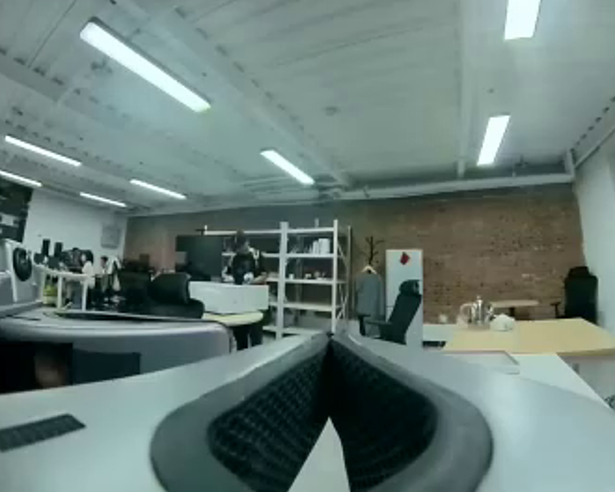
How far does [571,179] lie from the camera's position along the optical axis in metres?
3.147

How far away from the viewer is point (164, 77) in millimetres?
1809

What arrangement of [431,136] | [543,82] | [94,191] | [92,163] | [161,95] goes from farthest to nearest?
[94,191]
[92,163]
[431,136]
[161,95]
[543,82]

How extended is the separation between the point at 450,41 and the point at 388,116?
1249mm

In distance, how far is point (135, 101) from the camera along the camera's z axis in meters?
2.737

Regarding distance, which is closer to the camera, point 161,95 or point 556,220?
point 161,95

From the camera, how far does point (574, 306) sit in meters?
3.071

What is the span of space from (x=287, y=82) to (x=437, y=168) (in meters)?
3.078

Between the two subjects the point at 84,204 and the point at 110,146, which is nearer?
the point at 110,146

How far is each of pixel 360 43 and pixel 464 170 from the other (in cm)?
324.6

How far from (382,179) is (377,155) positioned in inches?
39.60

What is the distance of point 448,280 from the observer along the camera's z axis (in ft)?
13.892

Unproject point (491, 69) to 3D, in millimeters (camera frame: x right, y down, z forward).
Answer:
(1605, -1503, 1853)

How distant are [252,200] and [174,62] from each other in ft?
12.909

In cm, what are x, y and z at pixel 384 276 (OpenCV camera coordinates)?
(126.7, 52.8, 457.5)

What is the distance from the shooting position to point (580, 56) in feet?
4.595

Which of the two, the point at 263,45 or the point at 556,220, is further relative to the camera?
the point at 556,220

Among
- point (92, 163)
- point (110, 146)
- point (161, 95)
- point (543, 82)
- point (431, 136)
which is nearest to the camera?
point (543, 82)

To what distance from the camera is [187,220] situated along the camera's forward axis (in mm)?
6840

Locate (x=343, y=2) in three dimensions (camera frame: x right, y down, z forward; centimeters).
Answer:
(21.4, -159.8, 143.3)

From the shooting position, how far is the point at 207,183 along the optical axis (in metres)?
5.628

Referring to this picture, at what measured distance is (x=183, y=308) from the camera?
146.2cm

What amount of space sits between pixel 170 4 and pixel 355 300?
443.3cm
